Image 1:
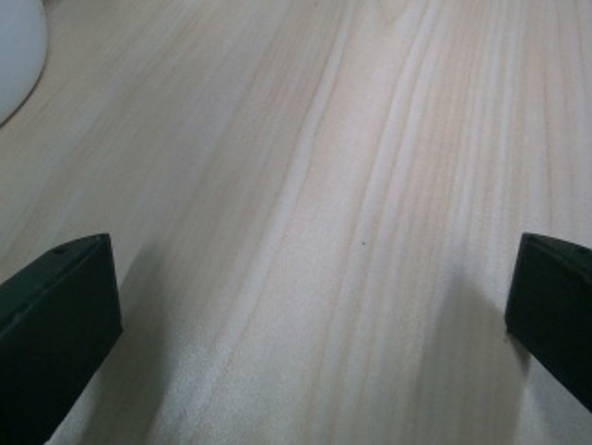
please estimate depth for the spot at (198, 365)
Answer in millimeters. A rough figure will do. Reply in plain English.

The estimated depth of the spot at (198, 365) from the camera is 90 mm.

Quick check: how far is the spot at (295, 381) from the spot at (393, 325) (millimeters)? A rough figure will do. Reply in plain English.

The distance of the spot at (295, 381) from the spot at (393, 325) is about 27 mm.

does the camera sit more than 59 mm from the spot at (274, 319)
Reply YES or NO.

YES

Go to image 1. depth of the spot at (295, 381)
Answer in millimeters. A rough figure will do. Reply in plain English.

Looking through the camera, the spot at (295, 381) is about 90 mm away.

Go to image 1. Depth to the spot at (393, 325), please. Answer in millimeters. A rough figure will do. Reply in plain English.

From the lens, the spot at (393, 325) is about 97 mm away.

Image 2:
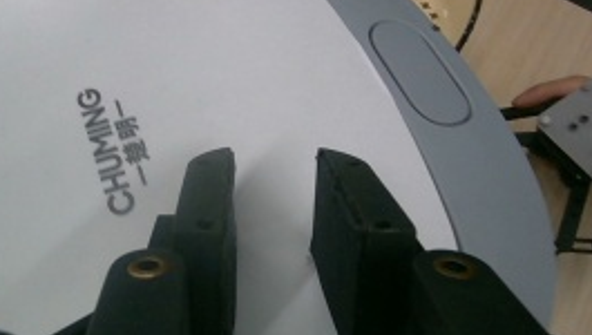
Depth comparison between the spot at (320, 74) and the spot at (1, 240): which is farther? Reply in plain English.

Looking at the spot at (320, 74) and the spot at (1, 240), the one further back is the spot at (320, 74).

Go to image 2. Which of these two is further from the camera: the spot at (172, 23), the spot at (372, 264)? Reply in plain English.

Of the two, the spot at (172, 23) and the spot at (372, 264), the farther is the spot at (172, 23).

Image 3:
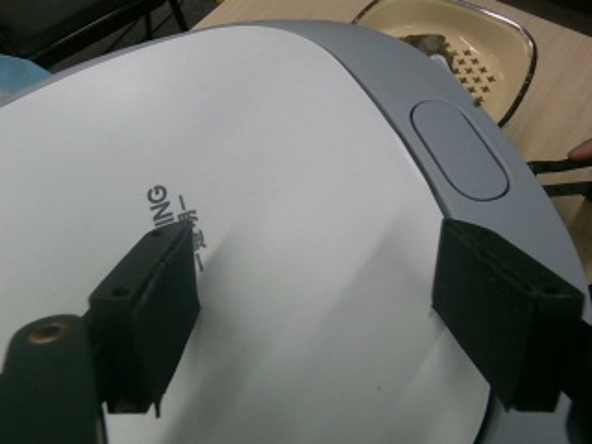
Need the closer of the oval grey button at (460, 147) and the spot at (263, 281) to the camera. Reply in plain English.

In the comparison between the oval grey button at (460, 147) and the spot at (263, 281), the closer to the camera is the spot at (263, 281).

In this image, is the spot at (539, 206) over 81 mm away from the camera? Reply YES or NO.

YES

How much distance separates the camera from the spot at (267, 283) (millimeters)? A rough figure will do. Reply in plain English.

Measured from the camera, the spot at (267, 283) is 92 mm away.

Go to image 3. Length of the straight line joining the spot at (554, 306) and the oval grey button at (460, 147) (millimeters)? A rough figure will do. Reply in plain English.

The 3D distance between the spot at (554, 306) and the oval grey button at (460, 147) comes to 79 mm.

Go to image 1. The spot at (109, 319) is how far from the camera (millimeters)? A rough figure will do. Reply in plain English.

The image puts the spot at (109, 319) at a depth of 78 mm.

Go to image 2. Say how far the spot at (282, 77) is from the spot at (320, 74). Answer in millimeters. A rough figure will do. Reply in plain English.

Straight-line distance, the spot at (282, 77) to the spot at (320, 74): 13 mm.

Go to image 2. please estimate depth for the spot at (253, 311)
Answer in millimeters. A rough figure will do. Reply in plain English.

Seen from the camera, the spot at (253, 311) lies at a depth of 88 mm.

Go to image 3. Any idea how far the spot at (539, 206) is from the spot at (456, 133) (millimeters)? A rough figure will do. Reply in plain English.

The straight-line distance between the spot at (539, 206) and the spot at (456, 133) is 34 mm.

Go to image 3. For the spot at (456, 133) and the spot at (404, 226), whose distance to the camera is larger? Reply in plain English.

Comparing the spot at (456, 133) with the spot at (404, 226), the object at greater depth is the spot at (456, 133).

